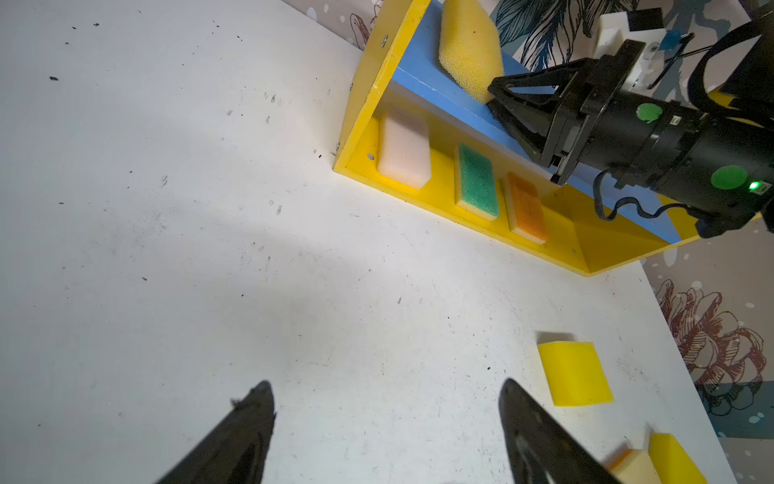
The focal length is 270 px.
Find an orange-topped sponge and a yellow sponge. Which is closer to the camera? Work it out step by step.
Orange-topped sponge: at (522, 202), depth ≈ 46.0 cm
Yellow sponge: at (469, 47), depth ≈ 25.8 cm
Depths: 25.8 < 46.0
Closer to the camera: yellow sponge
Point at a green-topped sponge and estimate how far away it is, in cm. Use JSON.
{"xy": [474, 175], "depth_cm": 42.6}
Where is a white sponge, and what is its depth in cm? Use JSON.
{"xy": [404, 143], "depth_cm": 36.8}
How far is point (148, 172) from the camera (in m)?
0.24
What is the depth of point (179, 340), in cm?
20.2
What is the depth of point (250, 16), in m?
0.39
